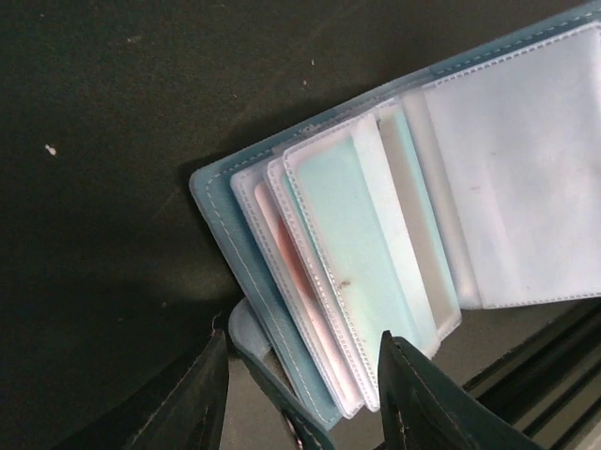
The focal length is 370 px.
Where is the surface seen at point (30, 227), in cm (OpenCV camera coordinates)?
(-6.6, 0.0, 8.9)

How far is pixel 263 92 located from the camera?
117mm

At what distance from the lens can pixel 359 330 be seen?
123 millimetres

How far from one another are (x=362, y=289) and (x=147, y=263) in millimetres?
67

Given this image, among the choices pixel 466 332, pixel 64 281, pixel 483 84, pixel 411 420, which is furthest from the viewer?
pixel 466 332

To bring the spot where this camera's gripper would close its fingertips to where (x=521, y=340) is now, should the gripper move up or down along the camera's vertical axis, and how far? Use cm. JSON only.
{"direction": "down", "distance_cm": 3.2}

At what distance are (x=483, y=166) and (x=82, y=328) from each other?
5.43 inches

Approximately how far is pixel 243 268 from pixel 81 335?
0.046 meters

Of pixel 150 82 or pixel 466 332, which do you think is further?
pixel 466 332

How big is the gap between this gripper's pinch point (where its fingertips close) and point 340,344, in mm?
29

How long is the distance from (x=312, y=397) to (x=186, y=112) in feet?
0.328

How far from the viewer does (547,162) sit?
0.122 m

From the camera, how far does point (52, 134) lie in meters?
0.090

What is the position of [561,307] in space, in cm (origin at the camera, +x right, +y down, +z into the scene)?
(16.5, 5.1, 23.1)

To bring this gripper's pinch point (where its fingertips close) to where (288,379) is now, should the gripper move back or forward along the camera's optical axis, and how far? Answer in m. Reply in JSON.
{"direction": "forward", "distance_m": 0.027}

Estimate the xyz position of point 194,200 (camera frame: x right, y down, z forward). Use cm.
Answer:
(-3.1, -0.8, 10.8)

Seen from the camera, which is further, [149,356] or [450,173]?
[450,173]

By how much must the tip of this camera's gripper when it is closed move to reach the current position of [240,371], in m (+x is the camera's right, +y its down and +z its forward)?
(-0.021, 0.014, 0.025)

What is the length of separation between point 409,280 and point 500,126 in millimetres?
62

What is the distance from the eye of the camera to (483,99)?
12.5cm

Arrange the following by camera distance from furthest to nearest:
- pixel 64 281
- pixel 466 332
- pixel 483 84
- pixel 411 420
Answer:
pixel 466 332
pixel 483 84
pixel 64 281
pixel 411 420

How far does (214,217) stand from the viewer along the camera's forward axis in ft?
0.356

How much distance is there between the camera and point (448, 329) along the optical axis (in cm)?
15.3

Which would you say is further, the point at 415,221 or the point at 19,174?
the point at 415,221

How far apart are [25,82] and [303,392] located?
0.386ft

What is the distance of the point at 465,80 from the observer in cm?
12.5

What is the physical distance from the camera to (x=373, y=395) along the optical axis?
0.128 meters
